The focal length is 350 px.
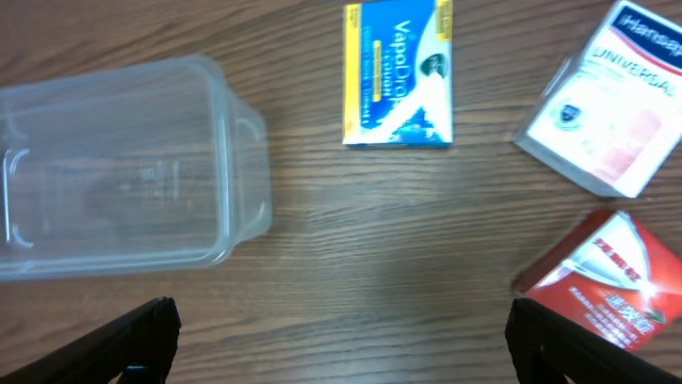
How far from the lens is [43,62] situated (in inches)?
14.12

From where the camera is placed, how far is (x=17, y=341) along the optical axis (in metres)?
0.353

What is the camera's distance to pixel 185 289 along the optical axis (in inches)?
12.55

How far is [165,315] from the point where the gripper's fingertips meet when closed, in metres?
0.045

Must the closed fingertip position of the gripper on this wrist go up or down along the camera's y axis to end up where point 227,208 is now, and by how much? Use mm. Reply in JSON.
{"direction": "up", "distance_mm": 24}

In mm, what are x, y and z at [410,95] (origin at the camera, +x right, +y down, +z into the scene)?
(55, -71, 259)

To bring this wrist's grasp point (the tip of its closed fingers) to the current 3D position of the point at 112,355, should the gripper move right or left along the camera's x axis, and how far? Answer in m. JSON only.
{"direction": "left", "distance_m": 0.045}

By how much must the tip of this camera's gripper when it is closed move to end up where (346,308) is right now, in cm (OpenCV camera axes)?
(0.8, 6.4, 19.5)

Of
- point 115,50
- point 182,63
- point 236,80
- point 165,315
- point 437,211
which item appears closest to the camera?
point 165,315

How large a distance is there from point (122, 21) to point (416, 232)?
35.0 centimetres

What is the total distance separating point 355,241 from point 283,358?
12.0 centimetres

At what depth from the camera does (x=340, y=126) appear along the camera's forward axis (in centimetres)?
29.6

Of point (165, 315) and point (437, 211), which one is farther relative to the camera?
point (437, 211)

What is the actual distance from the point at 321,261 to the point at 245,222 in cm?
8.6

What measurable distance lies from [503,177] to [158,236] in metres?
0.309

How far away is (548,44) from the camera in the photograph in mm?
266

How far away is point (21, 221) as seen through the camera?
1.172 feet

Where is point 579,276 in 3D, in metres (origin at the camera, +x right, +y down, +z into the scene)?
(0.161, 0.058, 0.229)

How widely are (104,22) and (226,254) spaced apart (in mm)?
301

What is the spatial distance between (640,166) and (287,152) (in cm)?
25.5

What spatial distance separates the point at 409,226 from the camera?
282mm

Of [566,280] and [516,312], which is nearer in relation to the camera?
[516,312]

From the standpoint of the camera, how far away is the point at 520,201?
0.267 meters

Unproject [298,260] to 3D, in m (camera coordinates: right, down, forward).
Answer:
(-0.034, 0.061, 0.299)

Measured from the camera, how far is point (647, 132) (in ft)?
0.719

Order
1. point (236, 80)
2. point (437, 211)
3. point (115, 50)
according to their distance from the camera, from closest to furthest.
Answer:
point (437, 211) < point (236, 80) < point (115, 50)

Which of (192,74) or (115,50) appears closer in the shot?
(192,74)
